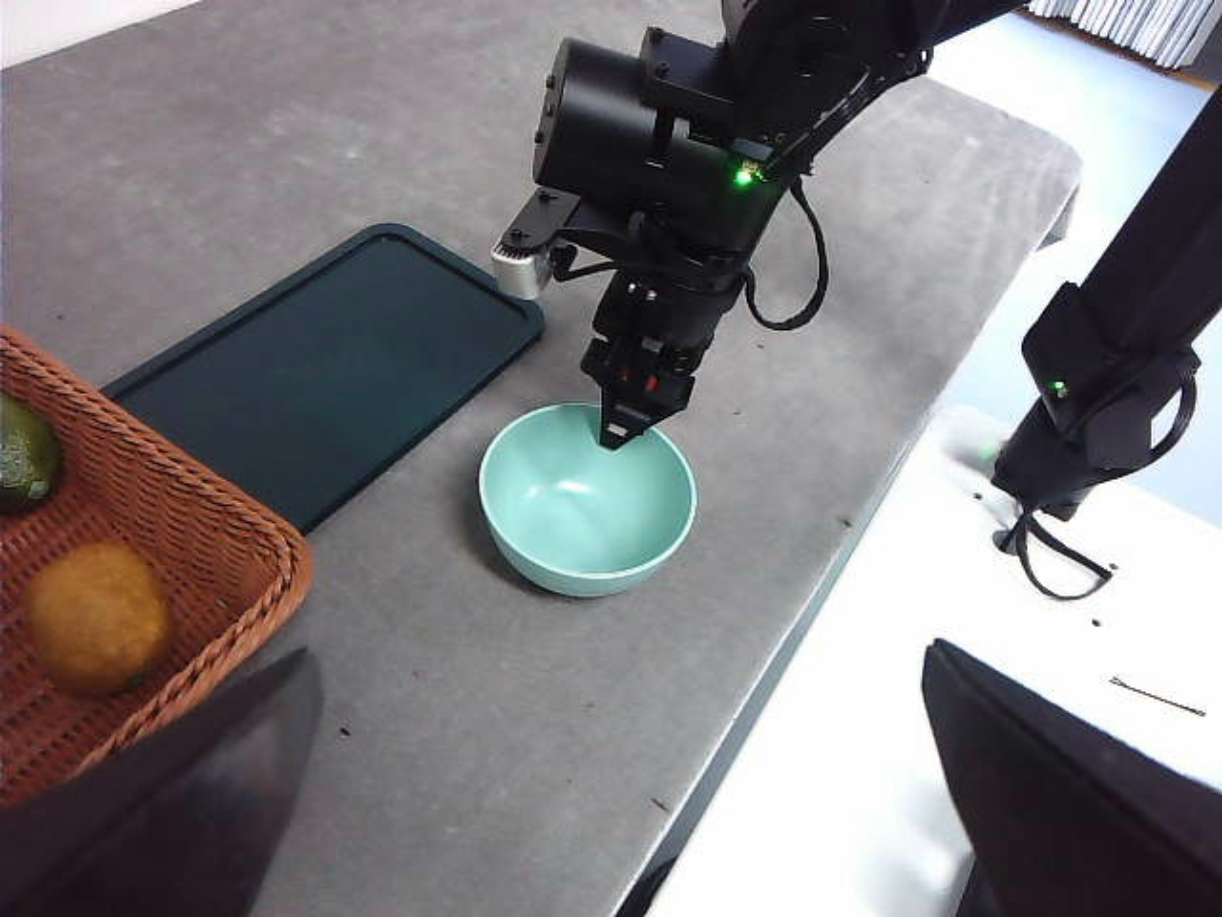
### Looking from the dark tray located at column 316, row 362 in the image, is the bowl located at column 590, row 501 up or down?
down

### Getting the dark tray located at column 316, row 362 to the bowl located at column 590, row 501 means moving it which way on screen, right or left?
right

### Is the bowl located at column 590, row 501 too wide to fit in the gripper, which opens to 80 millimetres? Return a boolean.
true

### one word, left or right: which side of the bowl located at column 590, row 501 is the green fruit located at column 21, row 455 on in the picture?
left

